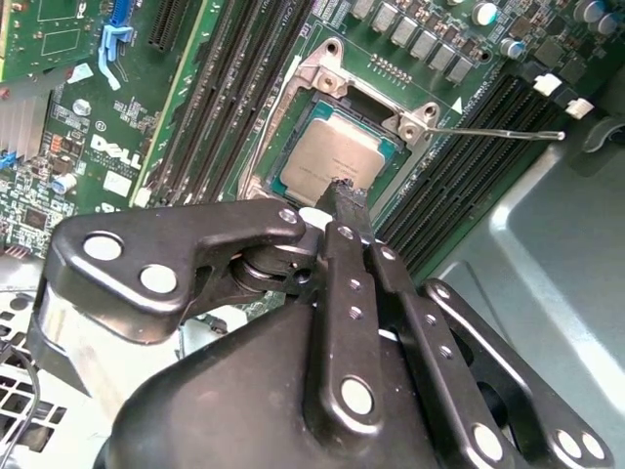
Q1. What depth would a depth sensor at the camera report for the point at (x=43, y=180)? In centimetres, please.
A1. 20.7 cm or so.

Q2. Checking: how far is the cpu seen at (x=326, y=155) from my camera right now? In centimetres, please.
A2. Depth: 19.0 cm.

Q3. Estimate the camera's range to the point at (x=139, y=371). In centimetres, please.
A3. Looks like 6.6 cm.

Q4. The point at (x=314, y=419) and the point at (x=23, y=120): which is further from the camera?
A4. The point at (x=23, y=120), it's more distant.

Q5. Looking at this photo, would you say the point at (x=561, y=56) is nearer to the camera than the point at (x=184, y=269)? (Y/N)
A5. N

Q6. Compute the depth of the point at (x=336, y=189) in camera coordinates. In centimetres, please.
A6. 16.1 cm from the camera.

Q7. Checking: how far is the cpu seen at (x=326, y=155) from the point at (x=561, y=56)? In centimetres, please.
A7. Roughly 11.4 cm.

